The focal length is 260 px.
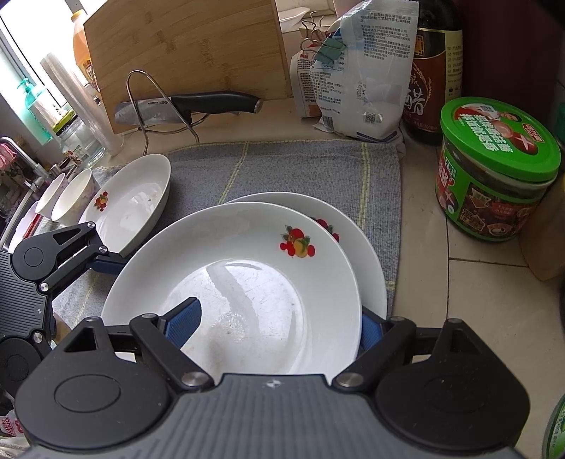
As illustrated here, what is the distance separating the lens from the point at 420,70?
167 millimetres

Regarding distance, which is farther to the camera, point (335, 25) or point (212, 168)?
point (212, 168)

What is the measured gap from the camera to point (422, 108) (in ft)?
0.651

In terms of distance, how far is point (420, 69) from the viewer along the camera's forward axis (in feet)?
0.541

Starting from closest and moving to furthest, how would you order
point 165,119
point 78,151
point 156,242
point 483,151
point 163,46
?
point 483,151, point 156,242, point 163,46, point 165,119, point 78,151

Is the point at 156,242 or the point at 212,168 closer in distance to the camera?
the point at 156,242

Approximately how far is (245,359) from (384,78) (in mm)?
244

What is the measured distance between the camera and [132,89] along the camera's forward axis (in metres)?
0.319

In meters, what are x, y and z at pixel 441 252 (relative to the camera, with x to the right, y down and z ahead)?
(0.129, 0.008, 0.172)

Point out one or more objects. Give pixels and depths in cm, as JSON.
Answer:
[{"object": "black-handled knife", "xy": [191, 106], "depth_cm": 29.0}, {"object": "dark sauce bottle", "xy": [434, 71], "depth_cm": 15.8}, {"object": "bamboo cutting board", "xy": [187, 46], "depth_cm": 25.1}, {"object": "grey dish mat", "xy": [300, 166], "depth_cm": 26.5}, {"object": "green-lidded sauce jar", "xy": [494, 177], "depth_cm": 11.4}]

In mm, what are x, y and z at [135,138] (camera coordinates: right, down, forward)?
(-306, -230, 491)

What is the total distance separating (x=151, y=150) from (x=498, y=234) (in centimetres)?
49.5

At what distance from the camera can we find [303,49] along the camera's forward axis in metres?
0.253

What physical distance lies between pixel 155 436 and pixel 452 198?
21.5 cm

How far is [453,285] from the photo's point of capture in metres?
0.156

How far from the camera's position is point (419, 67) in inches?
6.47

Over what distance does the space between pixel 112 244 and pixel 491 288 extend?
404 millimetres

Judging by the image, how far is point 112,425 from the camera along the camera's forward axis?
3.5 centimetres
